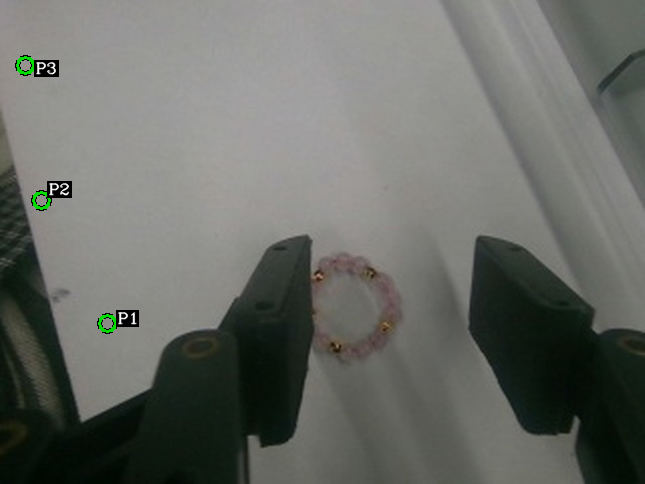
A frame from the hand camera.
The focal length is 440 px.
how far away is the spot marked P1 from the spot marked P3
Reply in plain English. Around 0.083 metres.
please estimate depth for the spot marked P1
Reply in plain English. Depth: 0.122 metres.
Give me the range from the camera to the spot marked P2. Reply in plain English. Around 0.129 metres.
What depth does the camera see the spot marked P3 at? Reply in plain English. The spot marked P3 sits about 0.136 metres away.
